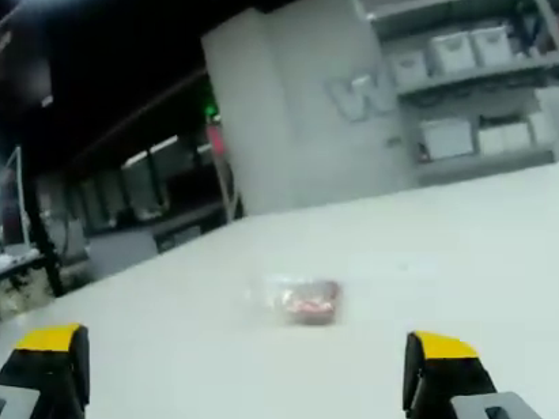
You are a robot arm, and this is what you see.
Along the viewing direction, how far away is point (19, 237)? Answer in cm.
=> 45.9 centimeters
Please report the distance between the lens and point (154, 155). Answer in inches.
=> 148.6 inches
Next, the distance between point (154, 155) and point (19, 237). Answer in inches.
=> 142.5 inches
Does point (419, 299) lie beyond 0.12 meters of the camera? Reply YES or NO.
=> YES
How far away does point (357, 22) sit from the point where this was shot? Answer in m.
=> 2.266 meters
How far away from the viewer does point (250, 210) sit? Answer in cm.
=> 323.6 centimeters
